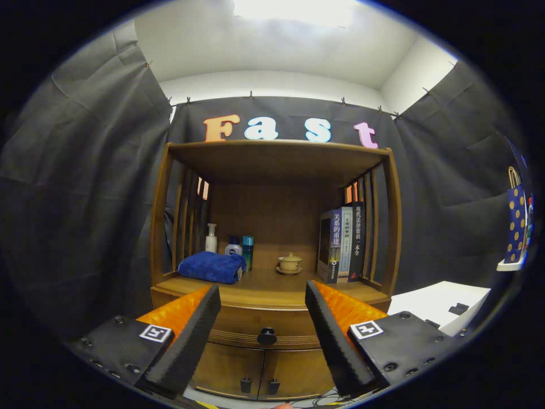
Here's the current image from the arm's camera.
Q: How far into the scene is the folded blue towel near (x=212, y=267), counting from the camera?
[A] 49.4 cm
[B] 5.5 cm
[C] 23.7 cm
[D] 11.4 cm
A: A
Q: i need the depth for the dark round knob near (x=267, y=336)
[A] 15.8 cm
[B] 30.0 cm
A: B
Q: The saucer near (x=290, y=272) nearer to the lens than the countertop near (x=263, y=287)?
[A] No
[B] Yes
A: A
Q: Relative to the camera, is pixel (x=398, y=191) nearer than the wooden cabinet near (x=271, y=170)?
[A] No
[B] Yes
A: B
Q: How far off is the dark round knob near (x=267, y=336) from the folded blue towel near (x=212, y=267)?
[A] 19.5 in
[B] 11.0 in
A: B
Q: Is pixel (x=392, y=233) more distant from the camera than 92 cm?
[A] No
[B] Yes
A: A
